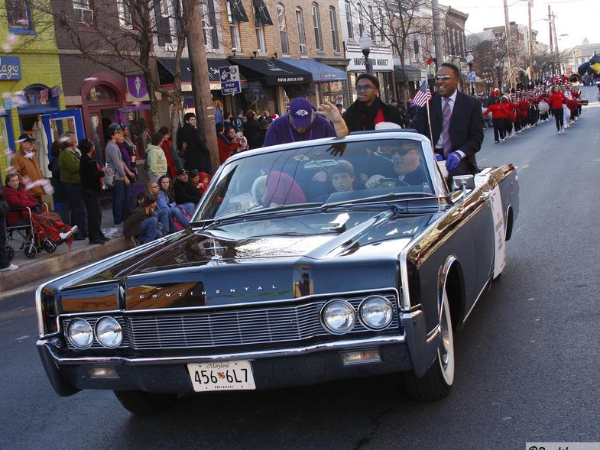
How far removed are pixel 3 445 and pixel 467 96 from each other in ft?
17.8

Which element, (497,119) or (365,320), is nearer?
(365,320)

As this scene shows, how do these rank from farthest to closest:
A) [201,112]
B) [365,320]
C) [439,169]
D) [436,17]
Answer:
[436,17] → [201,112] → [439,169] → [365,320]

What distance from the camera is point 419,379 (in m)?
4.50

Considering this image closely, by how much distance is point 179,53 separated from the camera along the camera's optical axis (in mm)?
17926

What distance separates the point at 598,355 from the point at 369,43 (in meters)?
29.4

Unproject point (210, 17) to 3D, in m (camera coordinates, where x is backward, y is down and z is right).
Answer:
(-28.49, -6.94, -2.98)

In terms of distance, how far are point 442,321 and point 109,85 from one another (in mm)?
19624

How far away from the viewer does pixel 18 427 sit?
5177mm

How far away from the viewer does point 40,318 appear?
14.8ft

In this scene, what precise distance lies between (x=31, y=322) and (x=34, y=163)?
6728 millimetres

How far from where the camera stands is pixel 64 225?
1345cm

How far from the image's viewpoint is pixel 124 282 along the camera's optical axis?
4277 millimetres

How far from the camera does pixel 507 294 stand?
279 inches

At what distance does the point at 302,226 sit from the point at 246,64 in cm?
2532

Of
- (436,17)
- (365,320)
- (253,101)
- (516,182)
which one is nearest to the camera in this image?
(365,320)

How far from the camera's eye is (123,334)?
14.0 ft

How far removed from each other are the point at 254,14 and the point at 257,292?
95.0 feet

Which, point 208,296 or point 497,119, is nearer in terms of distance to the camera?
point 208,296

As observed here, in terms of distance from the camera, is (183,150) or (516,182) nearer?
(516,182)

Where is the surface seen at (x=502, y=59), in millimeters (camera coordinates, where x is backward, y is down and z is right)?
(-60346, -11735, 14333)

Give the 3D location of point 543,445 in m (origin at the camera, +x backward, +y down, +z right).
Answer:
(-3.95, 1.02, 1.13)

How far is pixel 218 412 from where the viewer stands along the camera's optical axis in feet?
15.9
